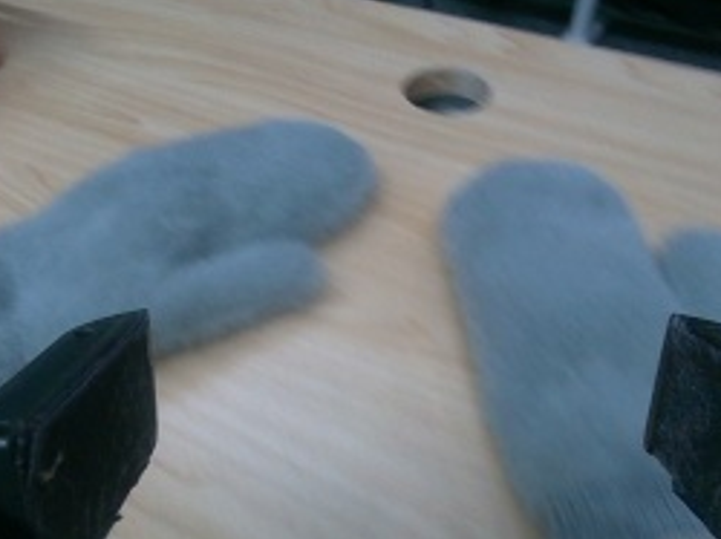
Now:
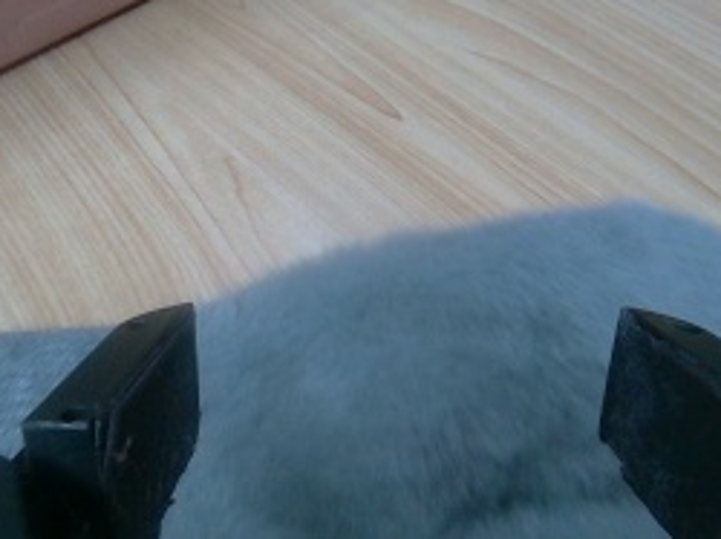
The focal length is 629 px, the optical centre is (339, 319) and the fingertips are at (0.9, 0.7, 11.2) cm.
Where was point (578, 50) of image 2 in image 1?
[246, 65]
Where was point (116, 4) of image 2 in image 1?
out of view
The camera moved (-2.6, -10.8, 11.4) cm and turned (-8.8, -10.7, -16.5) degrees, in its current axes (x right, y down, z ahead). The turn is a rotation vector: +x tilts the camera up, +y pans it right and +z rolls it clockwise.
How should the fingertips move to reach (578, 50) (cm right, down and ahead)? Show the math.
Same point in image 1: (246, 65)
Lens distortion: small
Corrected for the turn = (246, 65) rotated by (8.8, 10.7, 16.5) degrees = (457, -55)
Parallax in x = 457 - 578 = -121 px
Pixels from centre = 457 - 339 = 118 px
Depth = (focal length * move right - pixels from centre * move ahead) / parallax = (629 * (-2.6) - 118 * 11.4) / (-121) = (-1635.4 - 1345.2) / (-121) = -2980.6 / (-121) = 24.6 cm
Right of the camera ≈ 9.5 cm
Down from the camera ≈ -10.7 cm
Offset = (right, down, depth) - fingertips = (9.5, -10.7, 24.6) - (0.9, 0.7, 11.2) = (8.6, -11.4, 13.4) cm
If I closed now, would that point be between the fingertips? no
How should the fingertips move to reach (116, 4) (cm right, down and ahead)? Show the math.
Same point in image 1: out of view, so can't triangulate
Estimated depth ≈ 25.2 cm
Right of the camera = (x - centre x) * depth / focal length = (116 - 339) * 25.2 / 629 = -8.9 cm
Down from the camera = (y - centre y) * depth / focal length = (4 - 319) * 25.2 / 629 = -12.6 cm
Offset = (right, down, depth) - fingertips = (-8.9, -12.6, 25.2) - (0.9, 0.7, 11.2) = (-9.8, -13.3, 14.0) cm
If I closed now, would that point be between the fingertips? no
